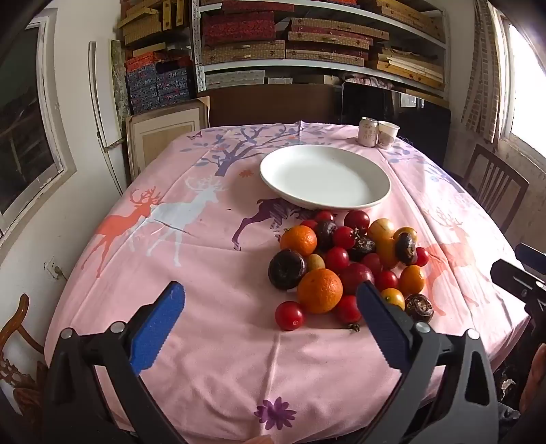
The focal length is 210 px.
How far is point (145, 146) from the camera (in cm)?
121.7
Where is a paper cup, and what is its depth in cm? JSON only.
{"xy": [387, 131], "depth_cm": 54.1}
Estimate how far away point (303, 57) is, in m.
1.005
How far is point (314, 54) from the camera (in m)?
0.988
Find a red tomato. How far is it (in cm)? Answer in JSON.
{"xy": [289, 313], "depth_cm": 18.4}
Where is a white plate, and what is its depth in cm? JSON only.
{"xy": [311, 176], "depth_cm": 42.0}
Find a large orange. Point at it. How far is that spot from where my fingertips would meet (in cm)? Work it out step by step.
Where the fingertips would meet: pixel (269, 279), depth ~ 13.1 cm
Large orange: pixel (319, 289), depth ~ 18.8 cm
Ahead = object depth - fingertip depth = 18.8 - 13.1 = 5.7 cm
Right of the fingertips ~ 4.7 cm
Down from the fingertips ~ 2.5 cm
Straight-line distance = sqrt(ahead**2 + right**2 + down**2) = sqrt(5.7**2 + 4.7**2 + 2.5**2) = 7.8 cm
